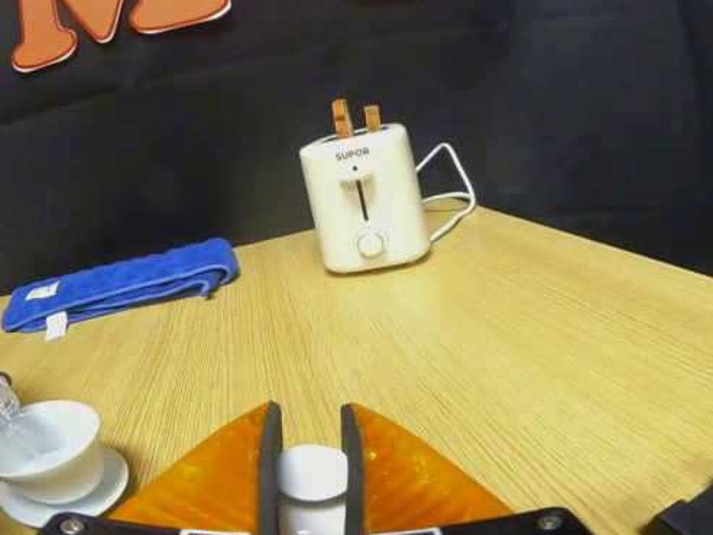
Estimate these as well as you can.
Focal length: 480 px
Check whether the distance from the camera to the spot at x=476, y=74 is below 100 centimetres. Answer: Yes
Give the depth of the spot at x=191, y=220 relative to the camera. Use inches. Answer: About 27.7 inches
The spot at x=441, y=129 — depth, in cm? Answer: About 71.8 centimetres
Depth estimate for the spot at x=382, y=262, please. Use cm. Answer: About 51.8 centimetres
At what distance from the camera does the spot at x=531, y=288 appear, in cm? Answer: About 39.8 centimetres
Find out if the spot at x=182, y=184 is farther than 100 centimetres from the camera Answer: No
